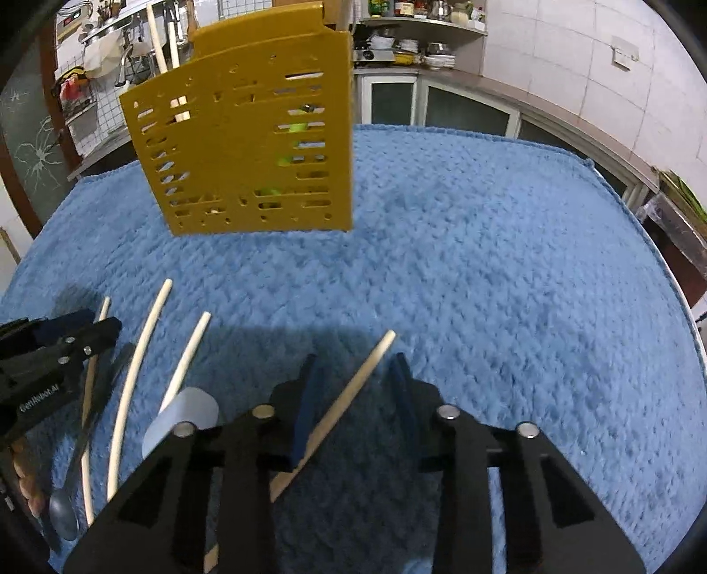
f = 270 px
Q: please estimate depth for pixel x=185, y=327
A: approx. 5.4 in
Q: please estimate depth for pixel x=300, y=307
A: approx. 5.7 in
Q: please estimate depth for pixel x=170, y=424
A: approx. 3.8 in
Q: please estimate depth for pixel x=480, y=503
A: approx. 1.6 in
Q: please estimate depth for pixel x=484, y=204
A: approx. 8.2 in
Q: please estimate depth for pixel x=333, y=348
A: approx. 5.2 in
